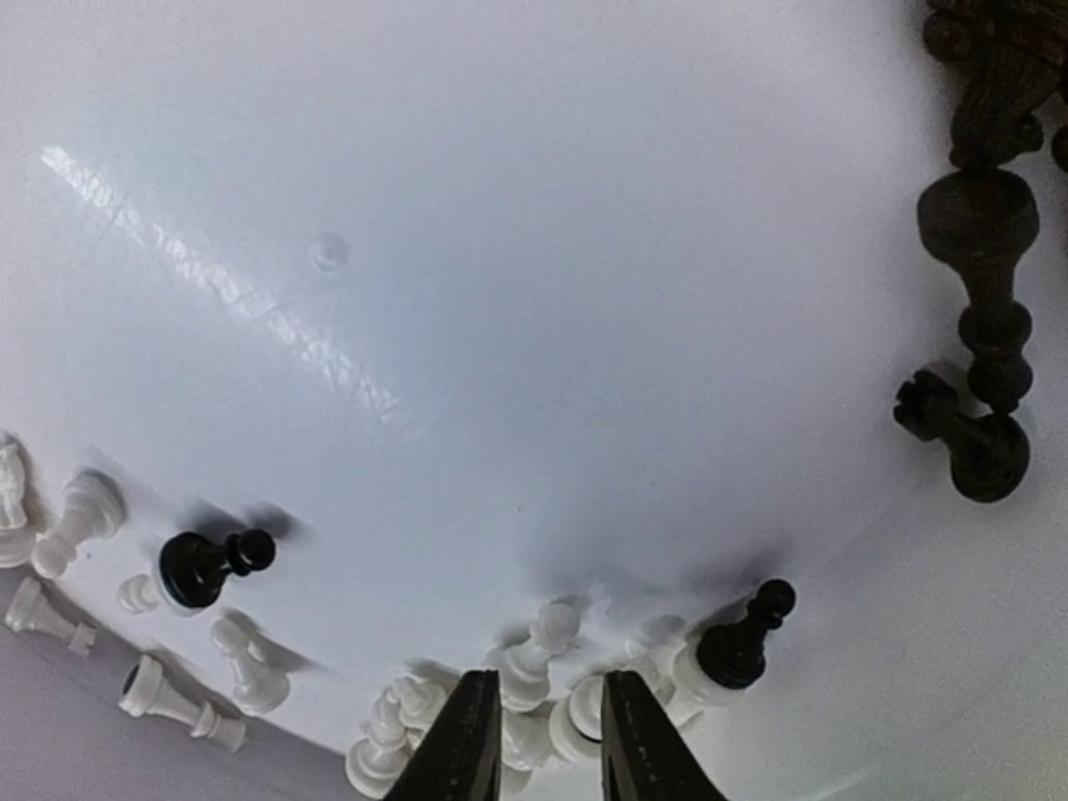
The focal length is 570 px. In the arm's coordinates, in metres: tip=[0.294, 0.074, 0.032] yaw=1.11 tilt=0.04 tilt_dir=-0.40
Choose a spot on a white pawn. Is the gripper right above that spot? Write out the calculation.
White pawn: at (151, 693)
Where the gripper would land: (550, 629)
Gap right in the image ≈ -0.112 m
Gap up in the image ≈ -0.033 m
Image right, in the arm's axes = (cos(yaw), sin(yaw)) = (cos(1.11), sin(1.11)) = (0.445, 0.896)
Image up, in the arm's axes = (-sin(yaw), cos(yaw)) = (-0.896, 0.445)
Move = gap right × image right + gap up × image up = -0.112 × (0.445, 0.896) + (-0.033) × (-0.896, 0.445) = (-0.020, -0.115) m
New position = tip + move = (0.294, 0.074) + (-0.020, -0.115) = (0.274, -0.041) m
Length of the move = √((-0.020)² + (-0.115)²) = 0.117 m
Lined up (within 0.02 m)? 0.117 ≥ 0.02, so no
